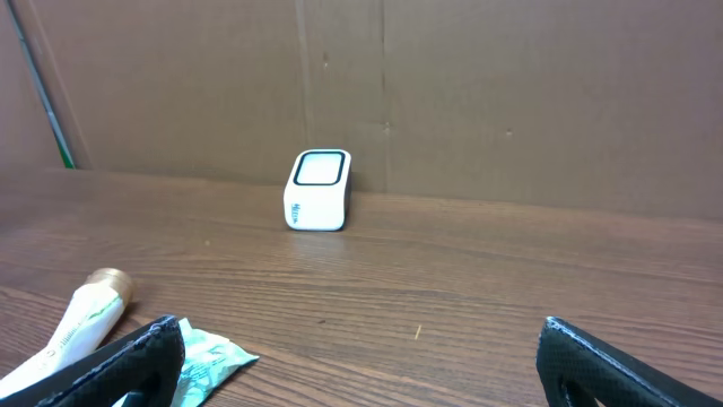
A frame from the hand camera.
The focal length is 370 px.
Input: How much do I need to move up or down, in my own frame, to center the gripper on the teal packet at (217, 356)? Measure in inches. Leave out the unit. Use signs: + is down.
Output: 6.8
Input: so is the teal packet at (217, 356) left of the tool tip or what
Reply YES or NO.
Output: YES.
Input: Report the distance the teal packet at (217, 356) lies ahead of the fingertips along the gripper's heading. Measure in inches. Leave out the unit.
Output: 5.9
